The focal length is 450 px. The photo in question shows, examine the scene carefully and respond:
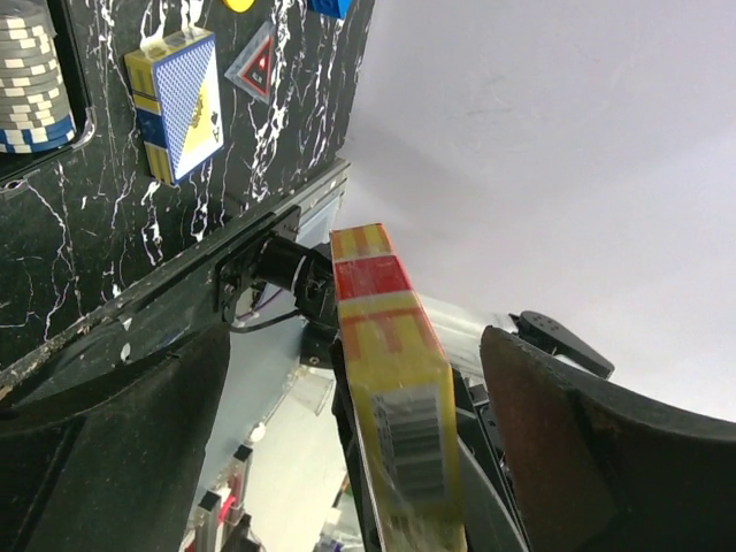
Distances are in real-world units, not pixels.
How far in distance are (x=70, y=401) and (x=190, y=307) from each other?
0.412 metres

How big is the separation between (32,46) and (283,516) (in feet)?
3.887

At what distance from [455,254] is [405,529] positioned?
0.723m

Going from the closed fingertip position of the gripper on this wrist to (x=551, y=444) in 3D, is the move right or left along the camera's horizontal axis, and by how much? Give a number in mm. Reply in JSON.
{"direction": "right", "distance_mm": 42}

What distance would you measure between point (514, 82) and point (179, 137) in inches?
20.06

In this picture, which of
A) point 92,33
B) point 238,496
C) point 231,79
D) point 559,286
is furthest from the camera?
point 238,496

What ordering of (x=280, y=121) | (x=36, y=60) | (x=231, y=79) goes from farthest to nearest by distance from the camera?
(x=280, y=121) > (x=231, y=79) > (x=36, y=60)

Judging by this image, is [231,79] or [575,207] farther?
[575,207]

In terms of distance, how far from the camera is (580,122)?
0.638 meters

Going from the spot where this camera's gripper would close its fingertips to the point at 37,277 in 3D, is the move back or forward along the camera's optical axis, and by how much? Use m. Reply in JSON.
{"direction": "forward", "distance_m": 0.125}

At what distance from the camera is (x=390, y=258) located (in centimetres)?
14.1

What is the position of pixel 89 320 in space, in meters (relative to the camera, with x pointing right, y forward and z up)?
(-0.202, 0.334, -0.030)

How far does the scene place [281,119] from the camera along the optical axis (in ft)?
1.635

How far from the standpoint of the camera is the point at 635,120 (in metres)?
0.612

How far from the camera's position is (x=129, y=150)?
30.5 cm

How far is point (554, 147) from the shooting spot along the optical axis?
66.5cm

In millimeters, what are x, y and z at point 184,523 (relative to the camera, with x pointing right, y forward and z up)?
(-44, 111, -61)

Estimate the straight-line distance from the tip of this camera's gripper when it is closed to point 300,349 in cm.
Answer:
88.3

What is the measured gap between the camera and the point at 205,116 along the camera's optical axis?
1.095ft

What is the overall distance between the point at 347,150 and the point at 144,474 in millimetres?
733

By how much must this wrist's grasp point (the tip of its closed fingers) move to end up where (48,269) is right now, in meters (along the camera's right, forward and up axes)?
(-0.193, 0.131, 0.025)

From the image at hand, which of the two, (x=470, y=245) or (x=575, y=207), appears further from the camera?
(x=470, y=245)

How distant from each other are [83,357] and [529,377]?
0.354 meters

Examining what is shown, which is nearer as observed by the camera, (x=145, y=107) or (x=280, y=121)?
(x=145, y=107)

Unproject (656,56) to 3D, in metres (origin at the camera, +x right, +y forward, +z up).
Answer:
(0.380, 0.570, 0.286)

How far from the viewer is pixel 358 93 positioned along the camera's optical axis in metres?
0.713

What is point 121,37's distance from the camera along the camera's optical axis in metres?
0.264
